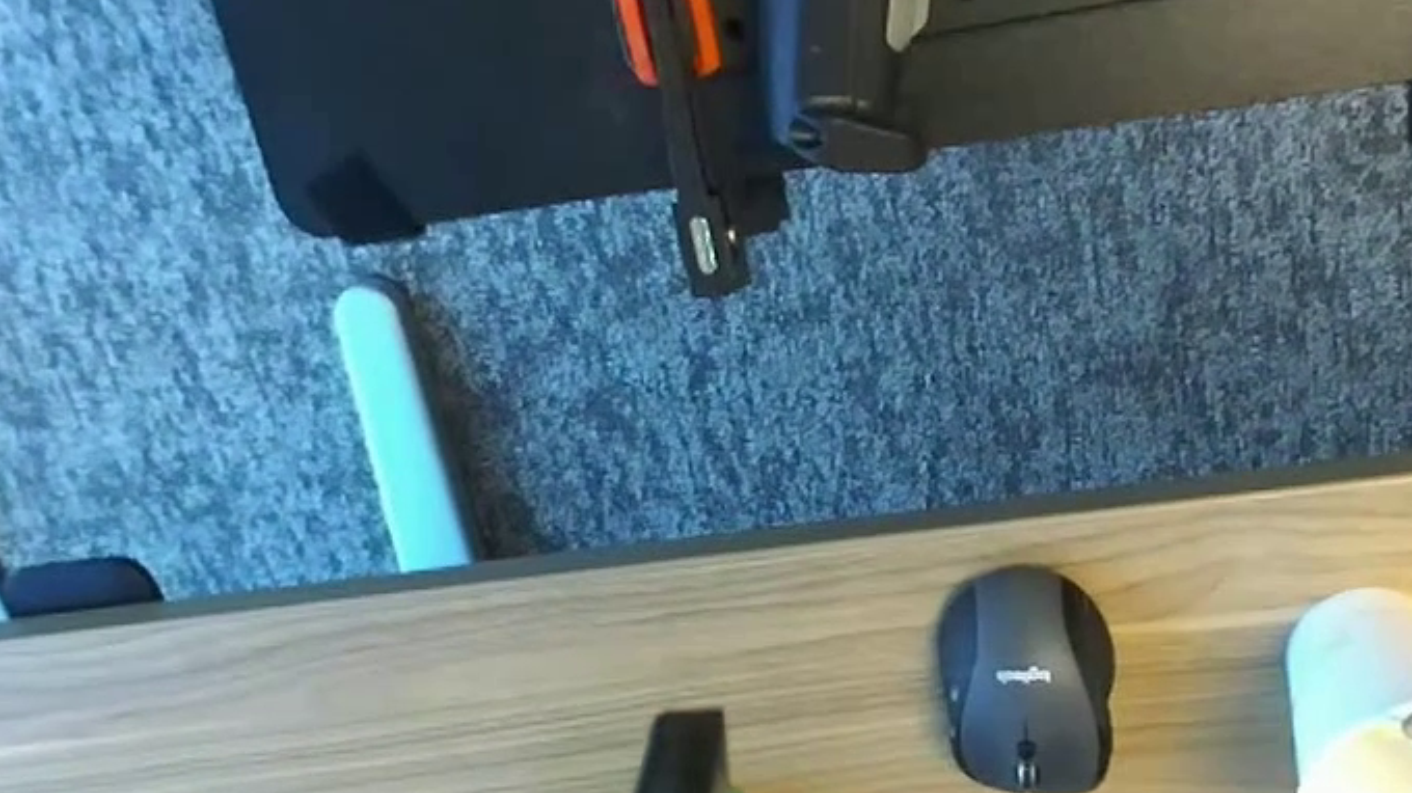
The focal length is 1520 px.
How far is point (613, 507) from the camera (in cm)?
146.3
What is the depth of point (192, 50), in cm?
128.2
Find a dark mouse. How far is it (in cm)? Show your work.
Location: (1028, 652)
Edges: (1025, 567), (1025, 791)
Span in the image = 791 - 567 = 224 px
True span: about 8.7 cm
Distance from the camera = focal length * true span / span in the image = 1520 * 8.7 / 224 = 59.0 cm
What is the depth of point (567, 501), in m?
1.465
